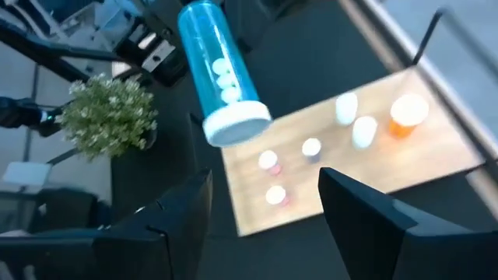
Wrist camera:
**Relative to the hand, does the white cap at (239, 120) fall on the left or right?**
left

